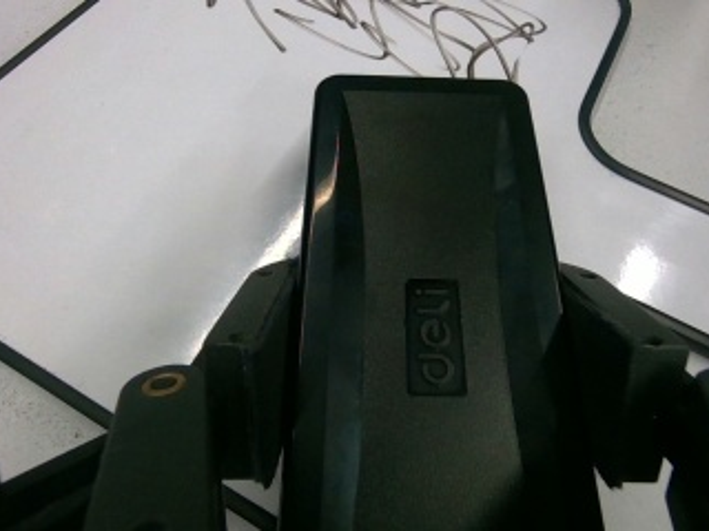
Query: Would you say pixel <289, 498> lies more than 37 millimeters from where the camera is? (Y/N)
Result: Y
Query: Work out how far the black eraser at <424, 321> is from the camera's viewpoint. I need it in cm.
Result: 7.6 centimeters
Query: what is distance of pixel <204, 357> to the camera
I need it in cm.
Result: 6.5 centimeters
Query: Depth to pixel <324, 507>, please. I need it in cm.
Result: 6.4 centimeters
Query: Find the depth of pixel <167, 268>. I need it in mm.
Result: 122 millimeters
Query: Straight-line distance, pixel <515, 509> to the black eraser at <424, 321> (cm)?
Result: 2.9 centimeters
